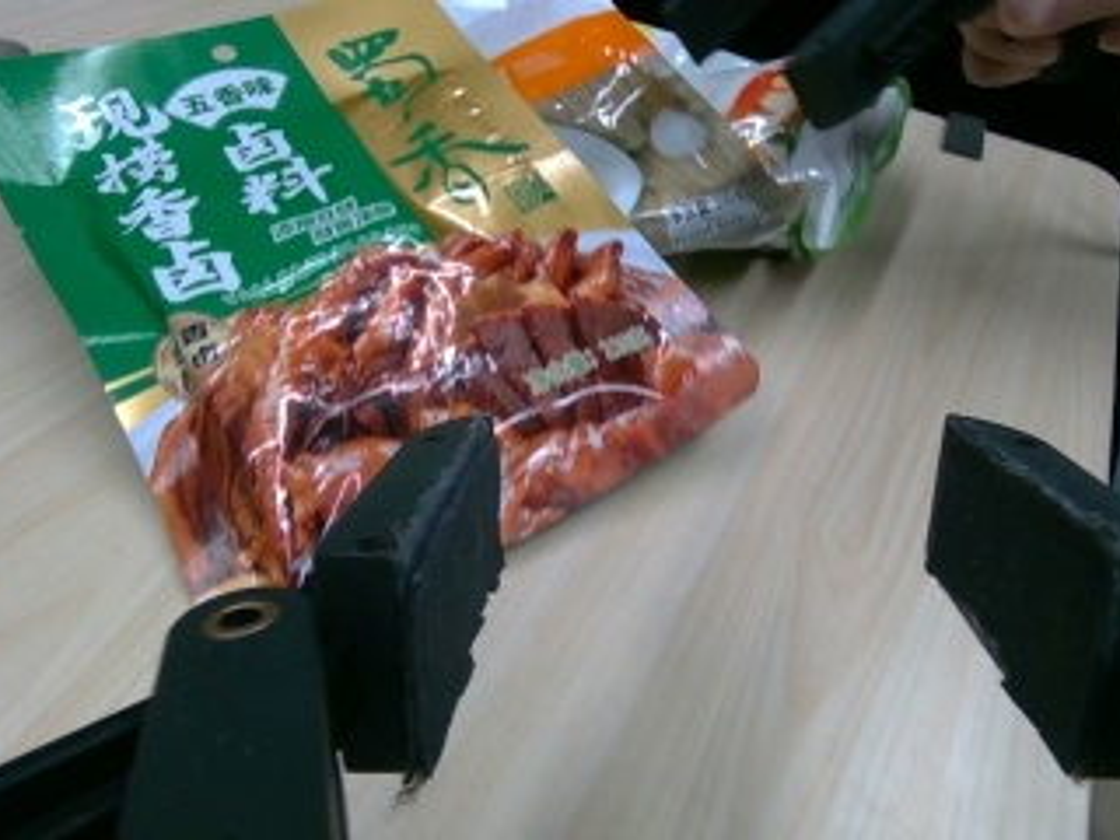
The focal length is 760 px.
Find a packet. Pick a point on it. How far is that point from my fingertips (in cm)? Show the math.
Where the fingertips would meet: pixel (716, 470), depth ~ 11.4 cm
Packet: pixel (344, 264), depth ~ 22.8 cm
Forward = object depth - fingertip depth = 22.8 - 11.4 = 11.4 cm
Right of the fingertips ~ -10.2 cm
Down from the fingertips ~ -5.4 cm
Distance = sqrt(forward**2 + right**2 + down**2) = sqrt(11.4**2 + (-10.2)**2 + (-5.4)**2) = 16.2 cm
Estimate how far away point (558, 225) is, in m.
0.250
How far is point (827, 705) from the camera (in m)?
0.187
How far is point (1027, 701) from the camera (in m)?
0.083
